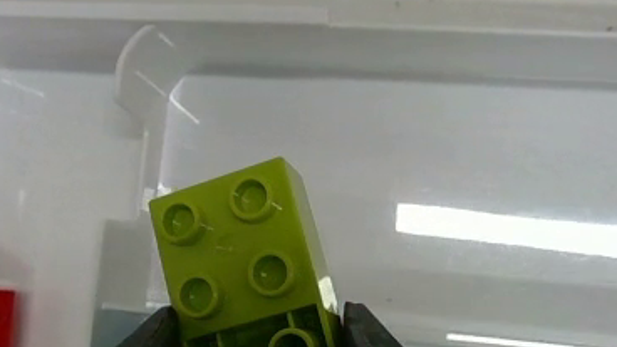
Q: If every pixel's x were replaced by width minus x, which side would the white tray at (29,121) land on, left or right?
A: right
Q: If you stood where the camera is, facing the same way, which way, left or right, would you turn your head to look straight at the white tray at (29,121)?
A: left
